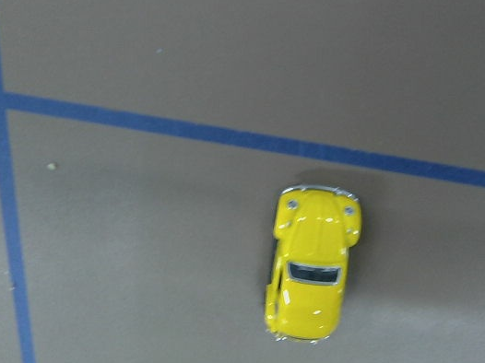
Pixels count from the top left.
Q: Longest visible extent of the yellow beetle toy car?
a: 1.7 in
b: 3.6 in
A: b
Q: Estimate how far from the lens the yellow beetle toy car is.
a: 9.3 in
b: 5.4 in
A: a
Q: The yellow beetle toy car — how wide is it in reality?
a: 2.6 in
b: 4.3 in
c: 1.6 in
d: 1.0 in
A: c
